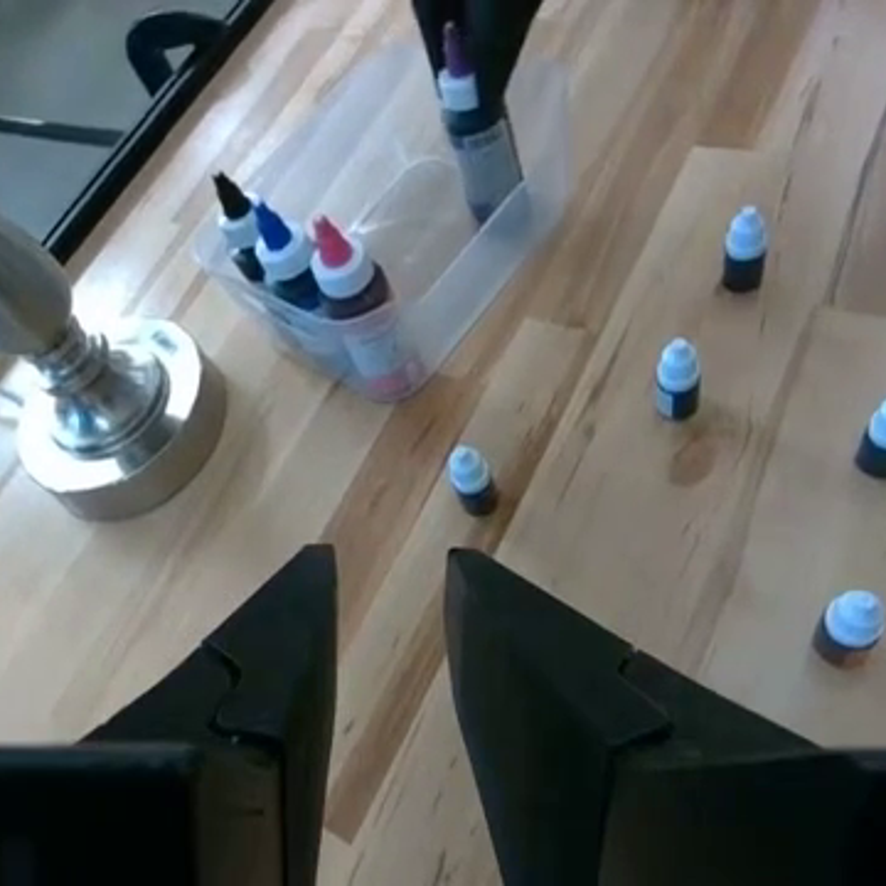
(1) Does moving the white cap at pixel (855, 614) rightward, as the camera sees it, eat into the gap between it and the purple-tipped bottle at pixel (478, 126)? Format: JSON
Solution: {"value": "no"}
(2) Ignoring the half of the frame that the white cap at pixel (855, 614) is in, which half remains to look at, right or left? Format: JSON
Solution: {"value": "left"}
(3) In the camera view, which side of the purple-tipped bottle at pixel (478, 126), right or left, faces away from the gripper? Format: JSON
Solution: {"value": "right"}
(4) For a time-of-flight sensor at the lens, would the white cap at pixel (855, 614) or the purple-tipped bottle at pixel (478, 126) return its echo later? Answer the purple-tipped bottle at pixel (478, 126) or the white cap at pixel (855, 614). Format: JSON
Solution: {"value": "the purple-tipped bottle"}
